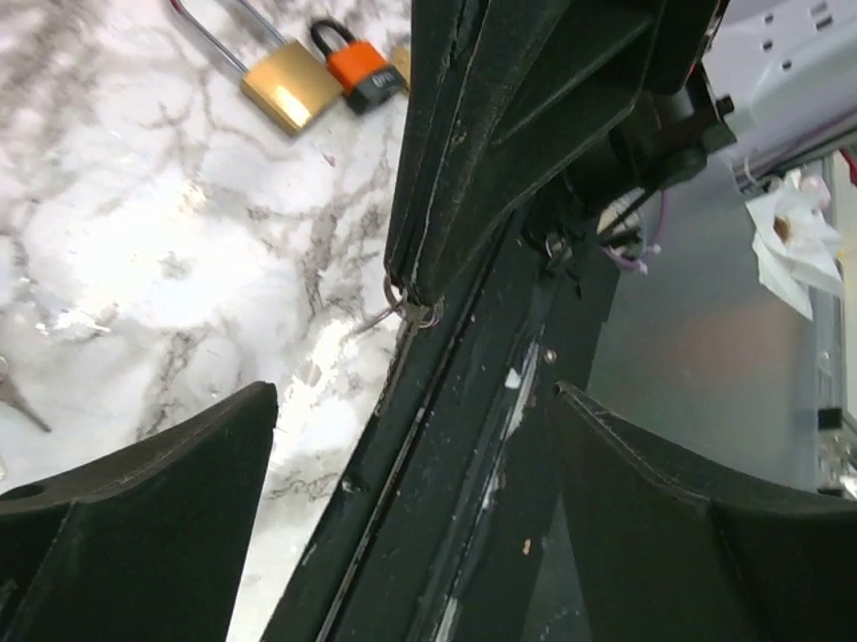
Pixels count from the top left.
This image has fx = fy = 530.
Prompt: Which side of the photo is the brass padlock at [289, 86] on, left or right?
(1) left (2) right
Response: 1

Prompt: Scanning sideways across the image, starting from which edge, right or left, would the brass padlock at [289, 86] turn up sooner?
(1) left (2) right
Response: 1

